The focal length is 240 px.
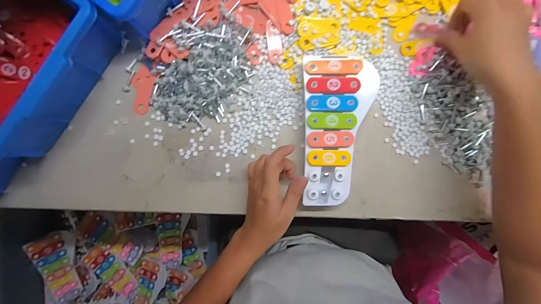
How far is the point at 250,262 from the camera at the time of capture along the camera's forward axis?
0.352 meters

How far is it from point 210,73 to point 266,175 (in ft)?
0.597

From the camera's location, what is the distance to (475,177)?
0.396m

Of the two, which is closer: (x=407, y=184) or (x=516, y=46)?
(x=516, y=46)

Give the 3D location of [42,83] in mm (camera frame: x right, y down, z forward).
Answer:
(-281, -85, 292)

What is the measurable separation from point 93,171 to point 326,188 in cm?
38.1

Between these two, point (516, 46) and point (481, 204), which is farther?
point (481, 204)

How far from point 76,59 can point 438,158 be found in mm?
561

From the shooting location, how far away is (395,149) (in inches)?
15.54

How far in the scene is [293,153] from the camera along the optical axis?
1.276 ft

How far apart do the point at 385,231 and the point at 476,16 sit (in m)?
0.370

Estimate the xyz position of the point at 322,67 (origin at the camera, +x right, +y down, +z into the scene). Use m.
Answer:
(0.079, -0.128, 0.361)

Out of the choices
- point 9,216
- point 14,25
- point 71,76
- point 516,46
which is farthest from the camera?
point 9,216

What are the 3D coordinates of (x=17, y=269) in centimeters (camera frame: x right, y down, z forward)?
(-75.2, 34.9, 70.4)

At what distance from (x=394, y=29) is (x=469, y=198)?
0.311 m

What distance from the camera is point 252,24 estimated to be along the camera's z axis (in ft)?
1.268

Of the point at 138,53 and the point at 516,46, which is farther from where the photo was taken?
the point at 138,53

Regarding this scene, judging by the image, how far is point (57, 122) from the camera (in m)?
0.367

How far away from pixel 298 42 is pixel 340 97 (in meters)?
0.113

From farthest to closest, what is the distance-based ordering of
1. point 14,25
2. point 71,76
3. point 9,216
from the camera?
point 9,216 > point 14,25 > point 71,76

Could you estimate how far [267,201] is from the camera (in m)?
0.320

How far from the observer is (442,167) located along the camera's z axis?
0.396 meters

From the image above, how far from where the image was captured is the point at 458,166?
0.392 m
